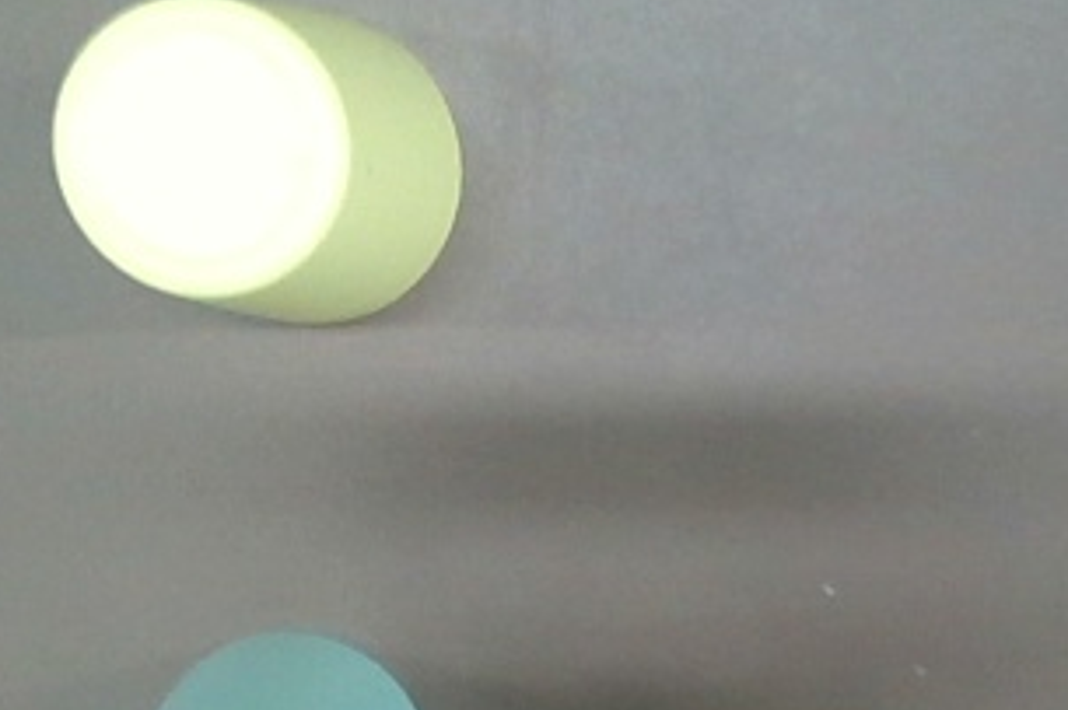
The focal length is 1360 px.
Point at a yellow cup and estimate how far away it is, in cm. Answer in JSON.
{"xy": [253, 152], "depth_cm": 25.3}
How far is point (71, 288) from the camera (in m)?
0.34
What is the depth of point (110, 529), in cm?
34.9
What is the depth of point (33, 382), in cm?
34.2
